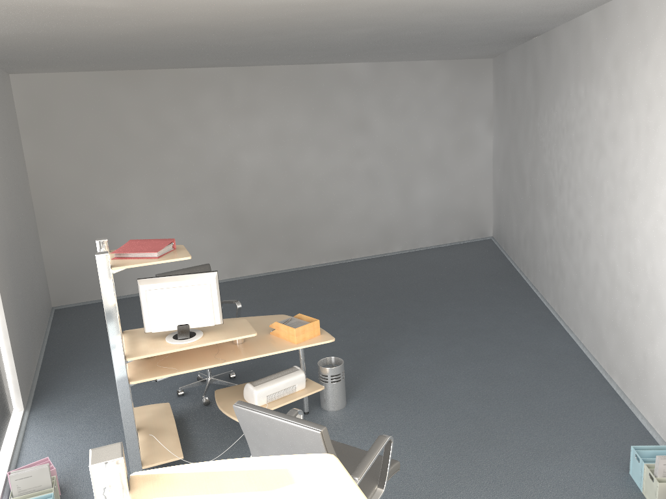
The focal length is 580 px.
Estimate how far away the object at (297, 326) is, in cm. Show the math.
Edge pixels: (270, 325), (319, 324)
True size: about 35.9 cm
Apparent size = sqrt((319 - 270)^2 + (325 - 324)^2) = 49 px
Distance = focal length * true size / apparent size = 580 * 35.9 / 49 = 424.9 cm
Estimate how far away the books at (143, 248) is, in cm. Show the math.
Edge pixels: (114, 250), (176, 248)
True size: about 40.1 cm
Apparent size = sqrt((176 - 114)^2 + (250 - 248)^2) = 62 px
Distance = focal length * true size / apparent size = 580 * 40.1 / 62 = 375.1 cm
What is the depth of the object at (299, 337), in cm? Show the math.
Edge pixels: (270, 334), (320, 332)
True size: about 36.3 cm
Apparent size = sqrt((320 - 270)^2 + (334 - 332)^2) = 50 px
Distance = focal length * true size / apparent size = 580 * 36.3 / 50 = 421.1 cm
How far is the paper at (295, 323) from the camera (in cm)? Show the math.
Edge pixels: (278, 322), (309, 322)
True size: about 22.1 cm
Apparent size = 309 - 278 = 31 px
Distance = focal length * true size / apparent size = 580 * 22.1 / 31 = 413.5 cm
